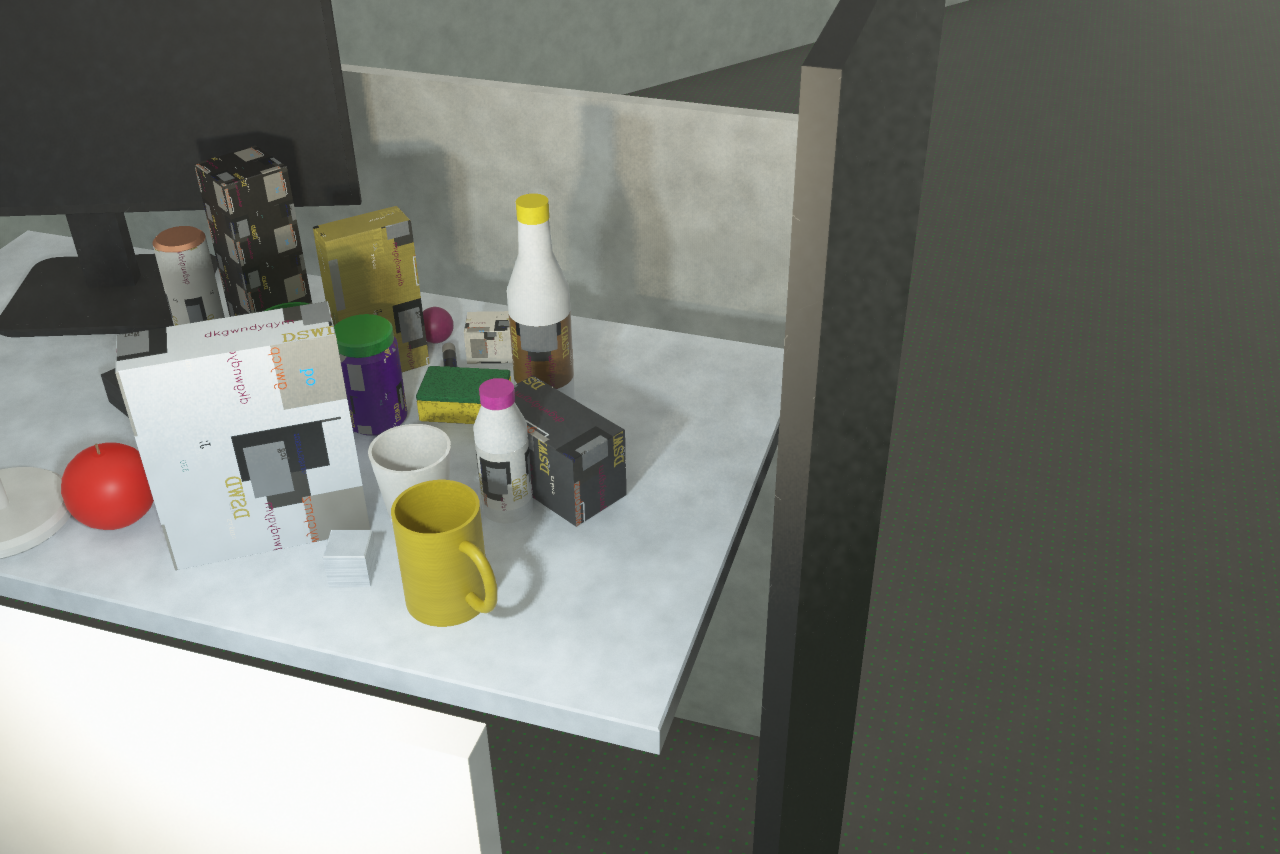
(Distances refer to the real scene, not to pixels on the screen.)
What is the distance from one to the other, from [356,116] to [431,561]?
2.611 feet

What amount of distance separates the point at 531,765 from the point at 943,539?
90.1 centimetres

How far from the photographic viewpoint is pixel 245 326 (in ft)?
3.49

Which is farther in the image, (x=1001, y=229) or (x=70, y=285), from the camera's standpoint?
(x=1001, y=229)

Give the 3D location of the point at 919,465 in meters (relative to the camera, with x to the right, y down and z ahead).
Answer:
(0.561, 0.077, 2.619)

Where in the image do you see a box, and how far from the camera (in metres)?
(243,432), 1.078 metres

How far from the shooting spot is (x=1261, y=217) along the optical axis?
3457mm

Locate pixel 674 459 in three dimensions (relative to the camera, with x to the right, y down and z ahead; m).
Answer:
(0.033, 0.031, 1.255)

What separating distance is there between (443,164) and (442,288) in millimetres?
183

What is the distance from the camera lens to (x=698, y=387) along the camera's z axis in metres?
1.35

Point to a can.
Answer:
[187,275]

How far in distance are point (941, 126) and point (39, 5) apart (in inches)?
121.61

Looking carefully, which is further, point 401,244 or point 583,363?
point 583,363

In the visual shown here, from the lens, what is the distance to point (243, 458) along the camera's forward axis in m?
1.09

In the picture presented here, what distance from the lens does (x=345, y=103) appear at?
1390 millimetres

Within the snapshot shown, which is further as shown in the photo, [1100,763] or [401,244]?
[1100,763]

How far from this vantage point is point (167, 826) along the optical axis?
66.5cm

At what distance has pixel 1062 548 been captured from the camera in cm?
241.4

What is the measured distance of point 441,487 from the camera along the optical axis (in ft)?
3.53
